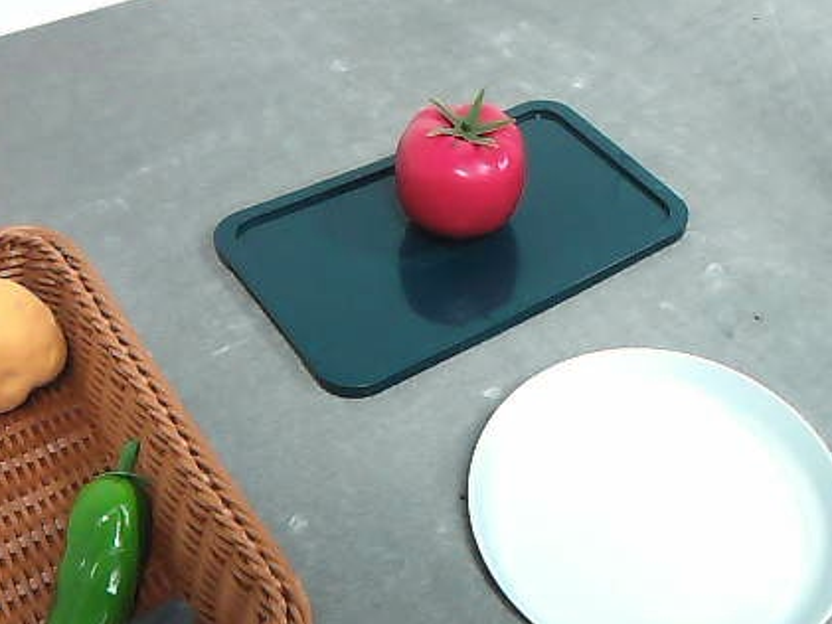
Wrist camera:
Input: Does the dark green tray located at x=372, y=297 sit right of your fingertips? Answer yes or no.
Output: no
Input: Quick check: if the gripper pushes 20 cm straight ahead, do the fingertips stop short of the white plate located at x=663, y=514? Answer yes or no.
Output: yes
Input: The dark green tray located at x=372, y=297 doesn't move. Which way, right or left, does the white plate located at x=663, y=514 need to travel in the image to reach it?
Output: left
